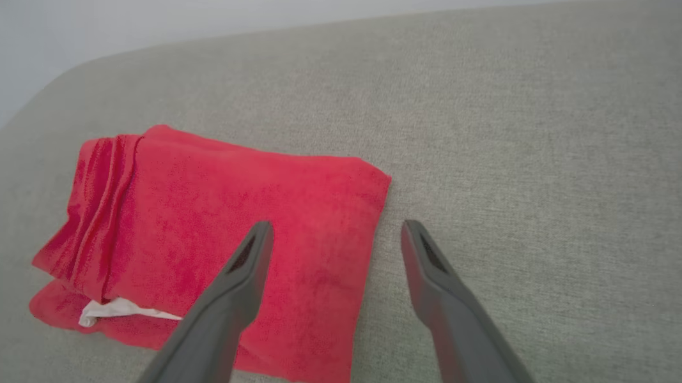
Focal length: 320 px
Looking through the camera, the T-shirt @ (229,227) is about 0.183 m away.
The depth gap between pixel (643,81) and the farther pixel (19,226) is 0.076 m.
The Euclidean distance from pixel (101,23) to pixel (268,60) measures 0.603 m.
